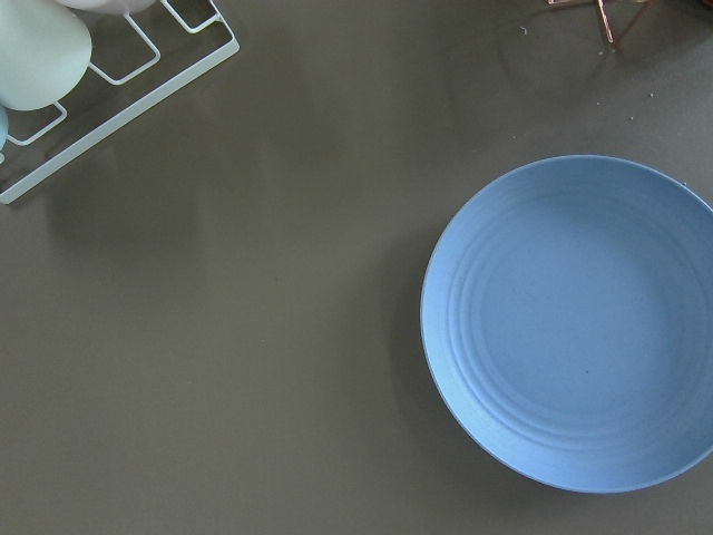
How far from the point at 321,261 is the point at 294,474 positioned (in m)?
0.157

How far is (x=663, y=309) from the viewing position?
37.2 cm

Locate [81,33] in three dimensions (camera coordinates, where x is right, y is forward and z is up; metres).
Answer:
(-0.173, 0.324, 0.148)

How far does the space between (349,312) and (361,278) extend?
0.028m

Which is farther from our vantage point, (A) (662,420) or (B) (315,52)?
(B) (315,52)

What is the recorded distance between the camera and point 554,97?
0.400m

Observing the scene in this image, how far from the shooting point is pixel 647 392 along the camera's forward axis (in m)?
0.365

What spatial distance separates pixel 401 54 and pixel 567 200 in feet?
0.564

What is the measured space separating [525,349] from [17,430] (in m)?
0.387

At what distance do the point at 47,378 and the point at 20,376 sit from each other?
22mm

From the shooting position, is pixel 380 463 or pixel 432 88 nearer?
pixel 380 463

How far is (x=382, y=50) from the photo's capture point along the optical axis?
0.412 m

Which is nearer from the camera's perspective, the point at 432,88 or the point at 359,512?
the point at 359,512

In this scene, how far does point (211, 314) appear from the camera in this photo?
0.396 metres

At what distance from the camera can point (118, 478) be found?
38.4 cm

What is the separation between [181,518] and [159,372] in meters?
0.107

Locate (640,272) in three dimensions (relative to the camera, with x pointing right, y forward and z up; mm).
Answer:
(206, 377, -1)

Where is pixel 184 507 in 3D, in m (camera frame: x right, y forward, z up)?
(-0.126, 0.379, -0.174)

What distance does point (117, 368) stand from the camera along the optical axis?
1.295 feet

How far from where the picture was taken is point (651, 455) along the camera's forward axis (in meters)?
0.349

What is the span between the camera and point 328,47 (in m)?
0.416
